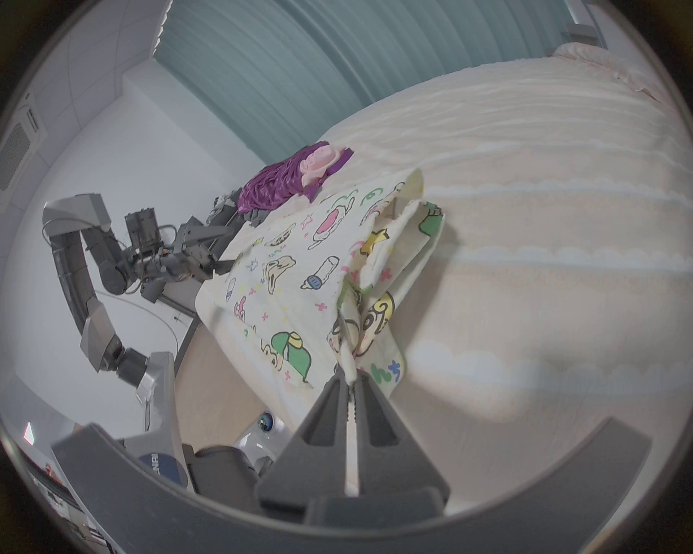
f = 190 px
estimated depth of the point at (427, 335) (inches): 4.2
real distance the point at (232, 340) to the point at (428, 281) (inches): 11.2
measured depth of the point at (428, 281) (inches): 5.0
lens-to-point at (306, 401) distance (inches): 5.1
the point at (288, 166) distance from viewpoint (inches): 18.3
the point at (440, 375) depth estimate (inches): 3.6
